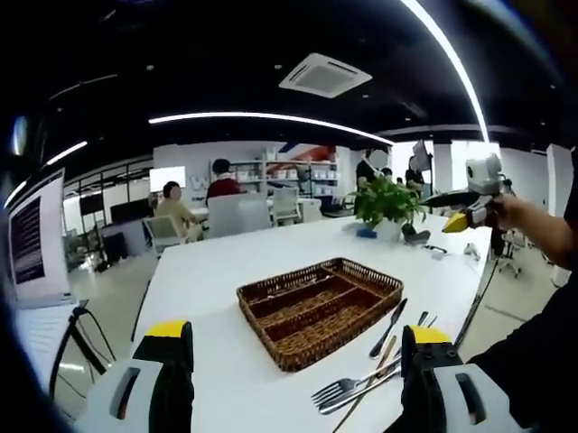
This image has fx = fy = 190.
Straight-line distance, the point at (409, 105) to the point at (330, 197) (inches)? 129.6
Please report the distance between the lens and the wicker cutlery tray at (321, 308). Use inches. 14.9
So which is further, the fork at (341, 391) or the potted plant at (386, 199)? potted plant
Which is nearer in depth, the point at (409, 105) or the white table at (234, 262)? white table at (234, 262)
